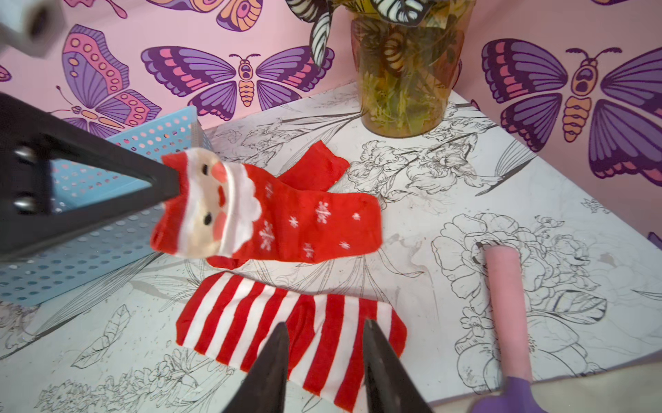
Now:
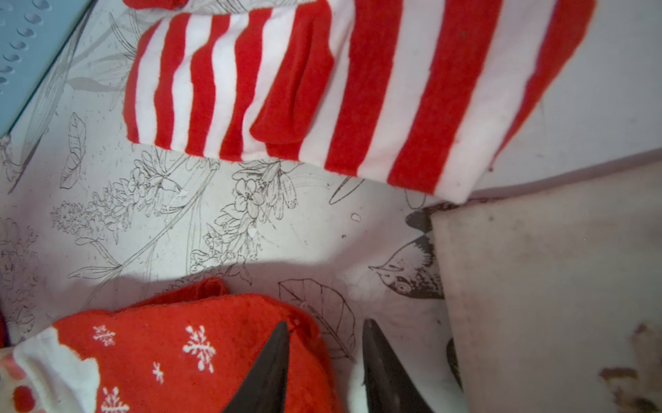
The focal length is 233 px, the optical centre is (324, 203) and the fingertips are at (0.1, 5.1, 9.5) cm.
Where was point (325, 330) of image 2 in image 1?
out of view
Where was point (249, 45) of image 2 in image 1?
[271, 305]
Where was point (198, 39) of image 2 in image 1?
[243, 291]
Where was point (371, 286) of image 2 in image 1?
out of view
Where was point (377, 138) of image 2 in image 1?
[330, 375]
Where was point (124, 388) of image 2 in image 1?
out of view
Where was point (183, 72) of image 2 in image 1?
[230, 308]
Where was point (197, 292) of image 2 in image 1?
out of view
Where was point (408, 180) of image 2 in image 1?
[342, 403]
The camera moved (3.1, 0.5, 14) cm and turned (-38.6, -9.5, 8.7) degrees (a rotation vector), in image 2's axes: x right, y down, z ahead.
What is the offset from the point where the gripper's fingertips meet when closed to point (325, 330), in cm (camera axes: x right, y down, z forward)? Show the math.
Same point in image 1: out of view, so can't triangulate
Depth by eye ≈ 11.3 cm
Right of the camera ≈ 0.0 cm
Down from the camera ≈ 5.8 cm
From the fingertips = (right, down, depth) − fingertips = (0.0, 5.8, 11.3) − (0.1, 5.1, 9.5) = (-0.1, 0.7, 1.8) cm
Is that point where the fingertips would close? maybe
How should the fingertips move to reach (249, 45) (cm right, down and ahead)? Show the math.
Same point in image 1: (271, 305)
Lens distortion: small, but non-square pixels can throw off triangulation
Depth by eye ≈ 12.1 cm
Right of the camera ≈ -3.9 cm
Down from the camera ≈ -7.6 cm
From the fingertips = (right, down, depth) − fingertips = (-3.9, -7.6, 12.1) − (0.1, 5.1, 9.5) = (-4.0, -12.7, 2.6) cm
Is that point where the fingertips would close? no
